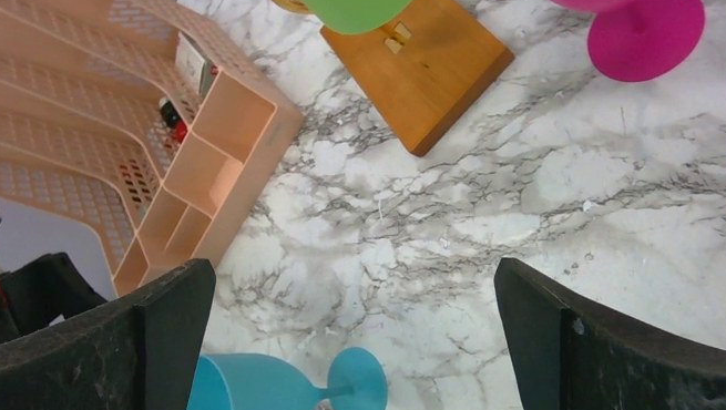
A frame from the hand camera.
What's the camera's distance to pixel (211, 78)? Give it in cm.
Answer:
The depth is 67.0 cm.
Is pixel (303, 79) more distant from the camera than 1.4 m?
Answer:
no
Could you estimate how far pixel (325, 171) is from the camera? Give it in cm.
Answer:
Pixel (325, 171) sits about 53.1 cm away.
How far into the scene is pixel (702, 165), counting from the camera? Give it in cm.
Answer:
Around 30.1 cm.
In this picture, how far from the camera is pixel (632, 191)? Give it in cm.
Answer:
Depth: 32.5 cm.
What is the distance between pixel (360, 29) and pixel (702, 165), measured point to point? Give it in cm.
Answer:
Just about 23.3 cm.
